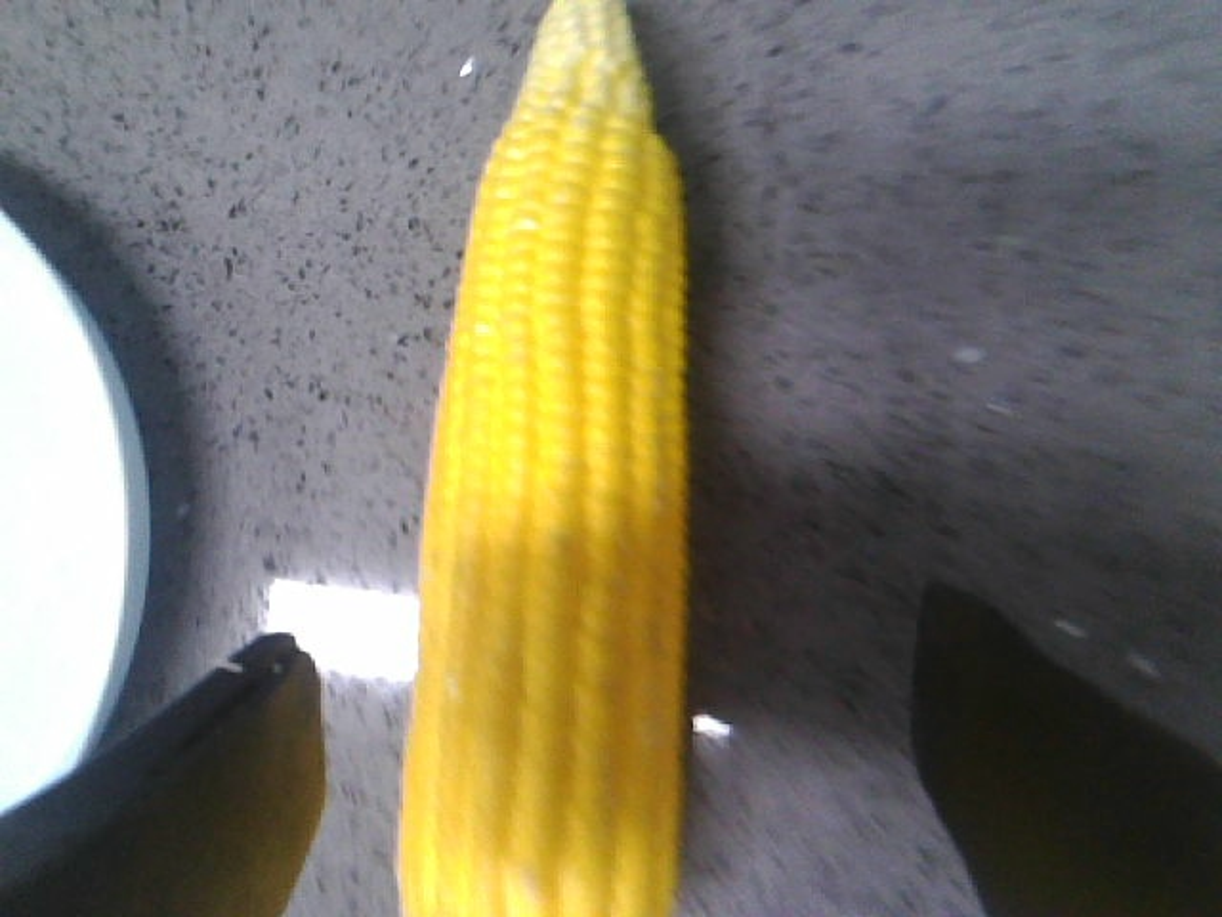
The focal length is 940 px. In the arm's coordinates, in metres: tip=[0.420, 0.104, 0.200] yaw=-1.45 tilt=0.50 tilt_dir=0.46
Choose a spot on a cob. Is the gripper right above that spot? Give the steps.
Cob: at (545, 744)
Where the gripper would land: (676, 649)
Offset right in the picture: about -0.020 m
Offset up in the picture: about -0.014 m
Picture right, in the arm's axes = (cos(yaw), sin(yaw)) = (cos(-1.45), sin(-1.45)) = (0.121, -0.993)
Picture up, in the arm's axes = (-sin(yaw), cos(yaw)) = (0.993, 0.121)
Move = offset right * picture right + offset up * picture up = -0.020 * (0.121, -0.993) + (-0.014) * (0.993, 0.121) = (-0.016, 0.018) m
New position = tip + move = (0.420, 0.104) + (-0.016, 0.018) = (0.404, 0.122) m
Distance to move = sqrt((-0.016)^2 + 0.018^2) = 0.024 m
Lined up (within 0.02 m)? 0.024 >= 0.02, so no
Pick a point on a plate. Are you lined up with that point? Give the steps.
Plate: at (73, 486)
Where the gripper would land: (676, 649)
Offset right in the picture: about -0.137 m
Offset up in the picture: about 0.034 m
Picture right, in the arm's axes = (cos(yaw), sin(yaw)) = (cos(-1.45), sin(-1.45)) = (0.121, -0.993)
Picture up, in the arm's axes = (-sin(yaw), cos(yaw)) = (0.993, 0.121)
Move = offset right * picture right + offset up * picture up = -0.137 * (0.121, -0.993) + 0.034 * (0.993, 0.121) = (0.017, 0.140) m
New position = tip + move = (0.420, 0.104) + (0.017, 0.140) = (0.437, 0.244) m
Distance to move = sqrt(0.017^2 + 0.140^2) = 0.141 m
Lined up (within 0.02 m)? 0.141 >= 0.02, so no
